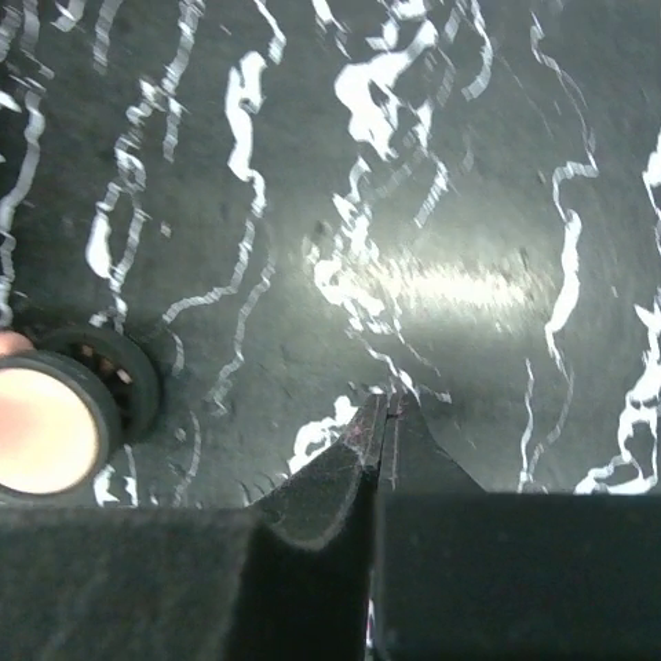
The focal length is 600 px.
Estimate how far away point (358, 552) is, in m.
0.080
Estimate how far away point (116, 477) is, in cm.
25.4
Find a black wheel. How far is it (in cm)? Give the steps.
Location: (103, 350)
Endpoints: (70, 327), (155, 417)
Apparent size = sqrt((155 - 70)^2 + (417 - 327)^2) = 124 px
Real size ≈ 4.8 cm
Distance from the camera = focal length * real size / apparent size = 600 * 4.8 / 124 = 23.2 cm
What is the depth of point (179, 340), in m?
0.253
